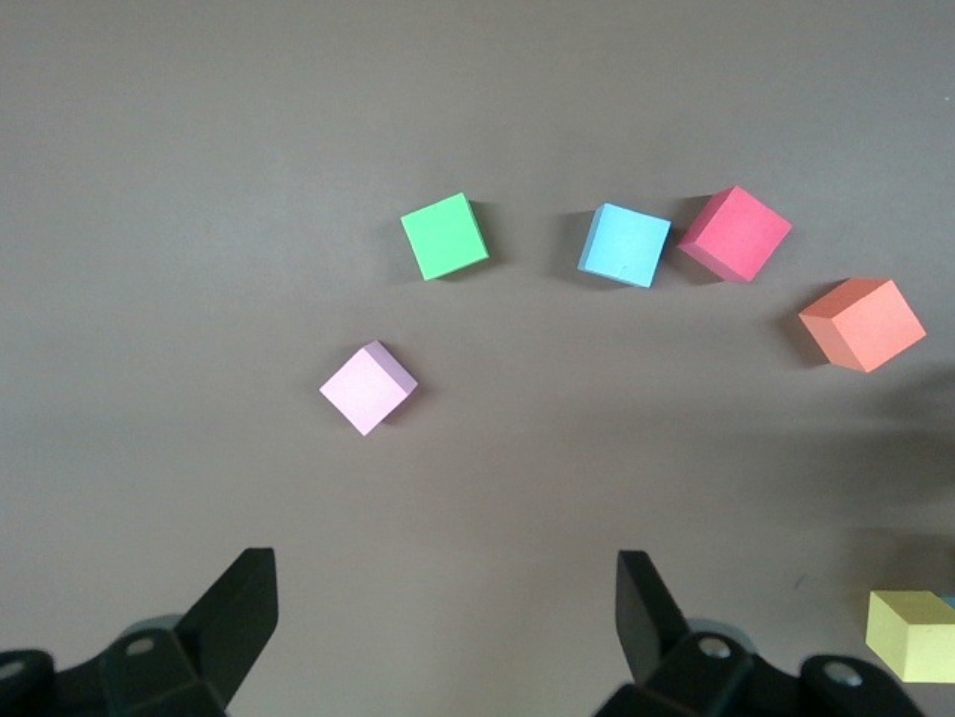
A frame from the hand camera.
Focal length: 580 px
Sweeping the gripper from the image's right edge toward its left edge, which object does it meet first, the pink cube at (737, 232) or the green block at (442, 230)? The pink cube.
Reading the image from right to left, which do you come to first, the green block at (442, 230) or the pink cube at (737, 232)? The pink cube.
